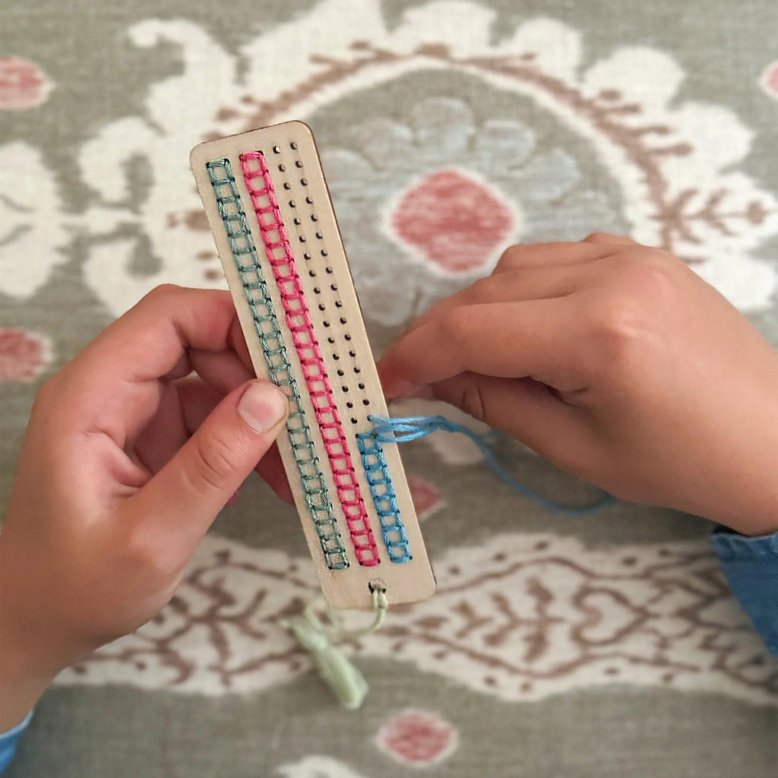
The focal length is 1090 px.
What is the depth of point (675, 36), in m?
0.371
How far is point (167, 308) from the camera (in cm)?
33.5
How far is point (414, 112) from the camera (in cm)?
37.4
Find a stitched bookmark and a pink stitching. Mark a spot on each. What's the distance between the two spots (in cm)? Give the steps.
Stitched bookmark: at (315, 358), depth ≈ 31.2 cm
Pink stitching: at (309, 354), depth ≈ 31.2 cm
Offset in the image plane ≈ 0.2 cm
Depth offset = 31.2 − 31.2 = 0.0 cm
Distance = √(offset in the image plane² + depth offset²) = √(0.2² + 0.0²) = 0.2 cm
